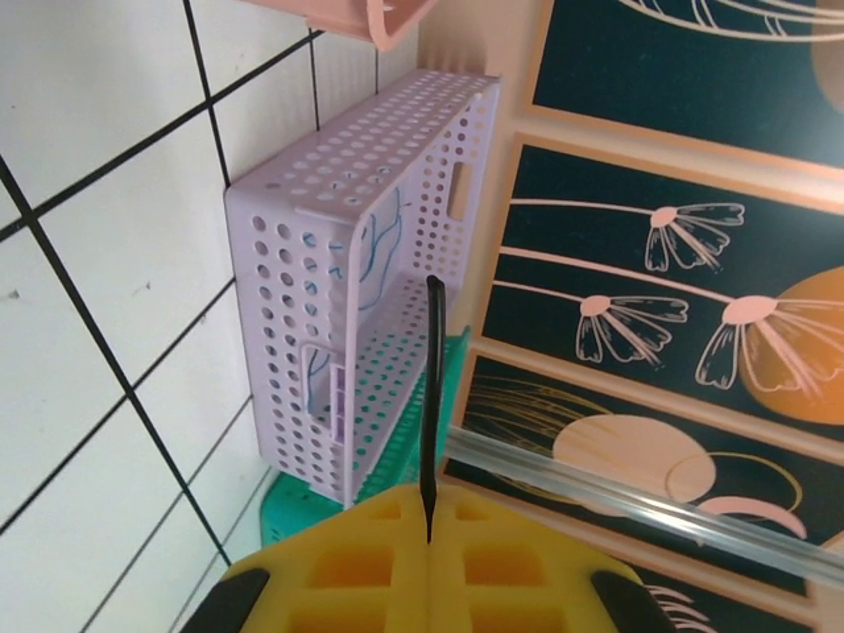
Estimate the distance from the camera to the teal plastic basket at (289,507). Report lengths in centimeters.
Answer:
42.7 centimeters
